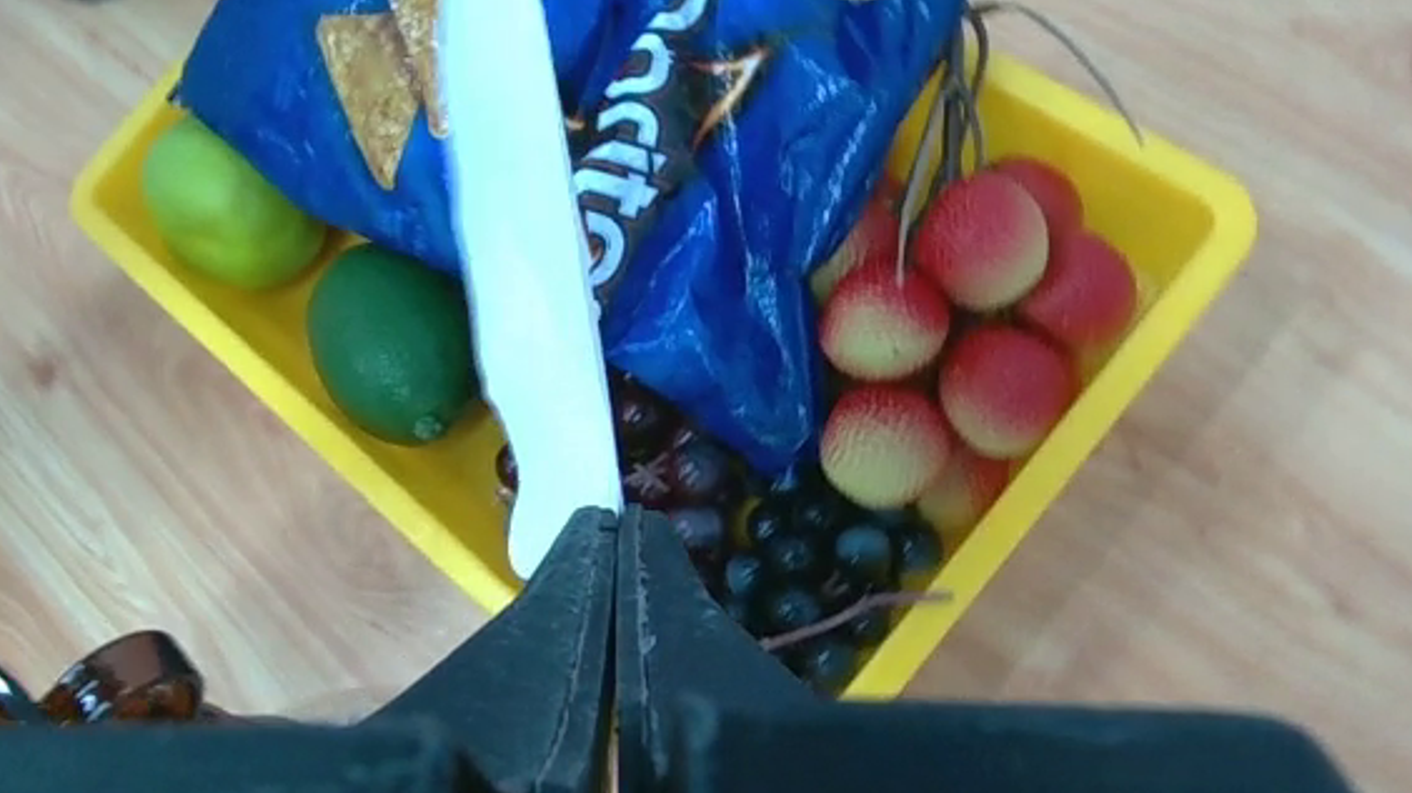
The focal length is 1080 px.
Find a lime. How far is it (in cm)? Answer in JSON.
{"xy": [241, 233], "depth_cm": 41.5}
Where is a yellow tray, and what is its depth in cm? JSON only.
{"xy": [1170, 208], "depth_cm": 32.8}
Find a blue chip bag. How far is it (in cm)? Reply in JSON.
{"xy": [742, 76], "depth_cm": 34.0}
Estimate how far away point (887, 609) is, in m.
0.325
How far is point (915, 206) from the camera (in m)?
0.322
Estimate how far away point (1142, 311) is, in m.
0.329
